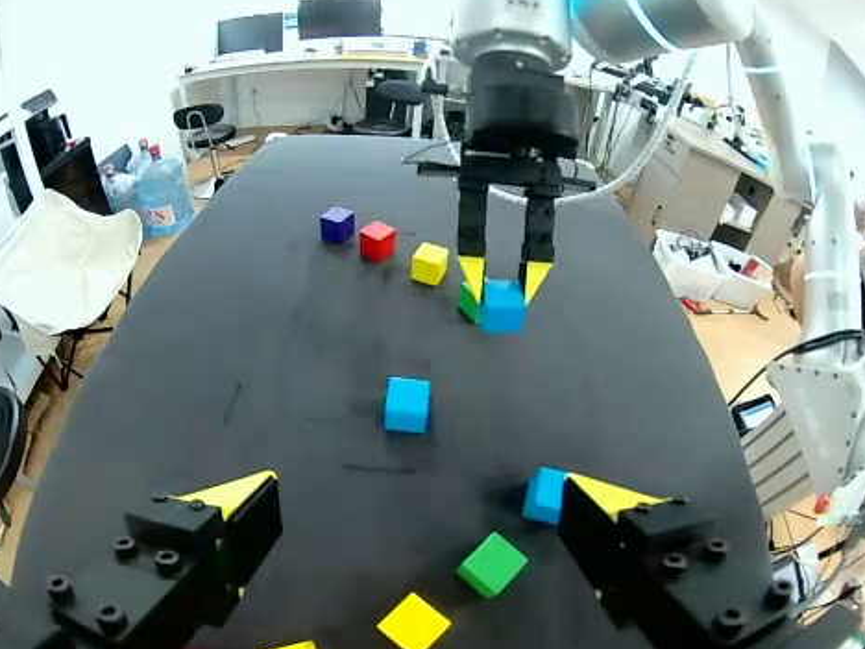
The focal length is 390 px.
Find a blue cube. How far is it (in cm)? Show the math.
Pixel: (407, 402)
Opposite edges: (407, 378), (407, 431)
Span in pixels = 431 − 378 = 53 px
Actual span ≈ 4.0 cm
Depth = focal length × actual span / span in pixels = 390 × 4.0 / 53 = 29.4 cm
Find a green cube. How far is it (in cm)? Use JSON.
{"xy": [494, 564], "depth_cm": 20.5}
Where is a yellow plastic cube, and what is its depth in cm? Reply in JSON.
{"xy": [431, 259], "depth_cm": 39.4}
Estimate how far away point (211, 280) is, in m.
0.397
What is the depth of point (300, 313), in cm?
37.3
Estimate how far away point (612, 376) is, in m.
0.348
